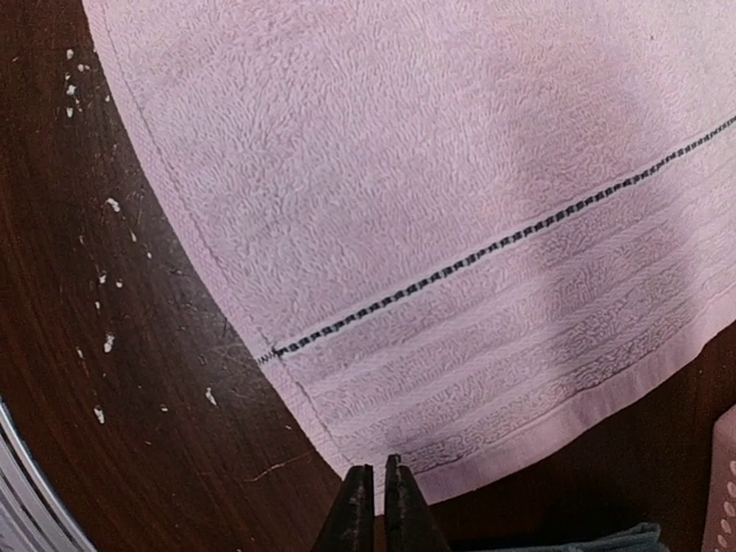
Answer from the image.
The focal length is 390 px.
Estimate how far from the lens the point at (656,536) is. Report lengths in mm. Leave out the unit.
113
Estimate depth: the point at (73,472). Report lengths in mm. Leave out the unit.
122
Please report the distance between the lens and the point at (205,108). Report lengths in mm. Leave out the unit.
98
Has the point at (547,483) got more than 300 mm of space between it and the camera?
No
Can you tell if the point at (636,438) is closer to the camera than the point at (151,53)?
No
